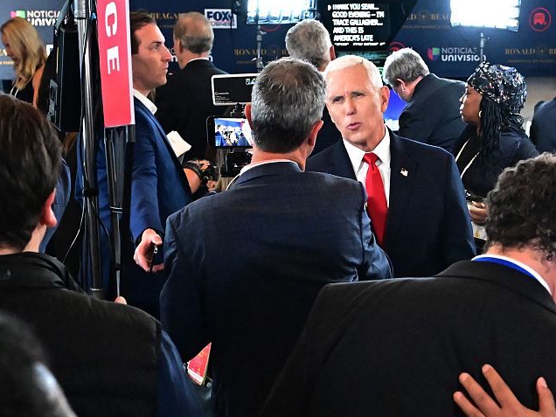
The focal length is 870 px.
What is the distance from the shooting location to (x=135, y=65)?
3413mm

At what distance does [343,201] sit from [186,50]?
9.70ft

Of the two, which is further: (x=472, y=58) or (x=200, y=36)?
(x=472, y=58)

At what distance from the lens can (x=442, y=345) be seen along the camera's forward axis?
138 centimetres

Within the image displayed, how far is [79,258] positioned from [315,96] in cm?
134

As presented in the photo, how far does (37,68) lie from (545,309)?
384 centimetres

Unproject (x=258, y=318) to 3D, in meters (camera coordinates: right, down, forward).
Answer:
(-0.05, 0.27, 2.12)

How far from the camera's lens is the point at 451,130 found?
15.7 feet

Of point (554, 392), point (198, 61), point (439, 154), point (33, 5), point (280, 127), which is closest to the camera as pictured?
point (554, 392)

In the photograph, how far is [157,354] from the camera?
1289 millimetres

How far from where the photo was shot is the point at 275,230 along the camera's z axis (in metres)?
2.06

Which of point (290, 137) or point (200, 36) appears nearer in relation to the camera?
point (290, 137)

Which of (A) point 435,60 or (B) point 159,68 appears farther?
(A) point 435,60

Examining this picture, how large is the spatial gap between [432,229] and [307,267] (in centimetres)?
81

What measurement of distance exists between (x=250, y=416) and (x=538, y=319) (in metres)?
1.00

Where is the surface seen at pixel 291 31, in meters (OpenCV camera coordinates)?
(0.08, -0.96, 4.77)

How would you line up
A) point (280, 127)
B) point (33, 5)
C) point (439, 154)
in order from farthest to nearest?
point (33, 5)
point (439, 154)
point (280, 127)

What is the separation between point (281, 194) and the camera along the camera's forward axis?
6.84ft

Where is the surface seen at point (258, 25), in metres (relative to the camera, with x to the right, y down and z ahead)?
(-0.18, -1.71, 8.21)

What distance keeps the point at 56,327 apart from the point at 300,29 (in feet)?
12.0

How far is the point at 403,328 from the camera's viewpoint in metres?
1.40

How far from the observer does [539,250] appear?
4.77ft

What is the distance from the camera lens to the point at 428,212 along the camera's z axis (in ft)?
9.13
